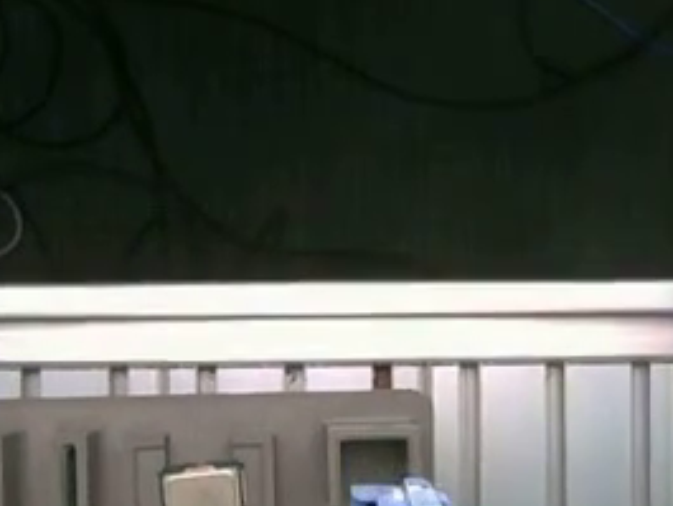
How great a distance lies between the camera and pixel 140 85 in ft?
4.285

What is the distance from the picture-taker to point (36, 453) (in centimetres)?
43.9

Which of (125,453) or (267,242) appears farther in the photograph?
(267,242)

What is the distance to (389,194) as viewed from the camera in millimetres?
1296

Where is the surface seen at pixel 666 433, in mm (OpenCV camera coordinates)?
(153, 83, 454)

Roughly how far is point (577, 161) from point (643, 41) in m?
0.179

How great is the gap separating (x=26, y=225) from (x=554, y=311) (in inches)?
38.21

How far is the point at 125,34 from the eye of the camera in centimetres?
131.2

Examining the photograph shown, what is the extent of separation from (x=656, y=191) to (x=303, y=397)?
3.181 ft

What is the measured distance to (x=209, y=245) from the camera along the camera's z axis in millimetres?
1289

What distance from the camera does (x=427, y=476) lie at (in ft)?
1.462

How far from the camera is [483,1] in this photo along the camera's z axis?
1319mm

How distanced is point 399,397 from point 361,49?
92.0 centimetres

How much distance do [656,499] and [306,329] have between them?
0.180 m

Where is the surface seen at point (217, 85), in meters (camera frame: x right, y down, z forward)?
(-0.150, -0.210, 1.305)

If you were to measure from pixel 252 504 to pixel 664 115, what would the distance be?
103.5cm

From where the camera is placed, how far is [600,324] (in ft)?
1.505

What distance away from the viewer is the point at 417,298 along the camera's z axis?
1.505 ft

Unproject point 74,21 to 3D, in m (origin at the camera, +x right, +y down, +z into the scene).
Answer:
(-0.330, -0.289, 1.314)

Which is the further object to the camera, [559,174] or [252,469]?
[559,174]
